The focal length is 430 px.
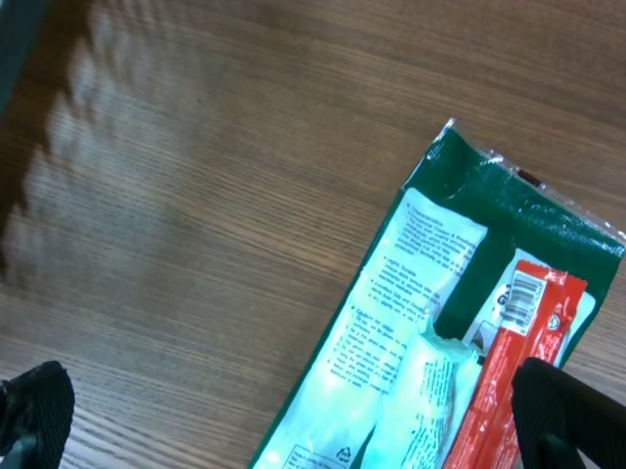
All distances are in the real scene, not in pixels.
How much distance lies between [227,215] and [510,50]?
209 mm

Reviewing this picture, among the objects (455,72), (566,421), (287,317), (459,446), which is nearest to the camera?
(566,421)

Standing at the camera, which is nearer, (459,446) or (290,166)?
(459,446)

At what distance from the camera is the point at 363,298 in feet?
0.777

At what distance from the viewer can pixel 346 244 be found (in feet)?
0.839

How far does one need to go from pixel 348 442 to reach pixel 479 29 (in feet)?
0.862

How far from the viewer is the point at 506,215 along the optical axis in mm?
253

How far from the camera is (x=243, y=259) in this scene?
0.824 ft

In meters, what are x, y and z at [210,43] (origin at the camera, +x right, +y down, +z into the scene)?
(-0.065, -0.120, 0.264)

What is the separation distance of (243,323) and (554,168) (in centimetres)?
21.5

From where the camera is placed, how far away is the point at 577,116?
0.274 metres

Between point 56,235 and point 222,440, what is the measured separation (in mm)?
156

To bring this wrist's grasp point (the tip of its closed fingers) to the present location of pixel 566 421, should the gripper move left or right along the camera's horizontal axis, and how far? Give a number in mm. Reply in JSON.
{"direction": "right", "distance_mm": 47}

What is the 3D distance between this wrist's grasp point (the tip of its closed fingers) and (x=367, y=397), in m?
0.143

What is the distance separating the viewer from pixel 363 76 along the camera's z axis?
0.879ft

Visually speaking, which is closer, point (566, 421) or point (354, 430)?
point (566, 421)

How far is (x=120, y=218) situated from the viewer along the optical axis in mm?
249

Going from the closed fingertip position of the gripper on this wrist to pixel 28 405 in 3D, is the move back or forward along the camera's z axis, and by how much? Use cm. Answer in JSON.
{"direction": "back", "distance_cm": 1.9}

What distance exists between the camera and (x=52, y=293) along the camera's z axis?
24.2 cm

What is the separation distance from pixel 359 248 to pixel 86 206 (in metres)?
0.166

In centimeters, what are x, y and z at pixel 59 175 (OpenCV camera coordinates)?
(-15.4, -3.6, 24.9)

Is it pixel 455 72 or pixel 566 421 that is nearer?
pixel 566 421

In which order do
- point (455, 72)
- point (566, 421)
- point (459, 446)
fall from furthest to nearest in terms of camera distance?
point (455, 72) > point (459, 446) > point (566, 421)

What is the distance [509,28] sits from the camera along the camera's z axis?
27.8cm

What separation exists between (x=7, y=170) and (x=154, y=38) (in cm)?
12.1

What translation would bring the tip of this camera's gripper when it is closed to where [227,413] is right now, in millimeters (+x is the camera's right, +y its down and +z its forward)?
(-45, 69, 146)

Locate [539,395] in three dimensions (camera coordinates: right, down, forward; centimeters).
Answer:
(4.1, 2.9, 7.8)
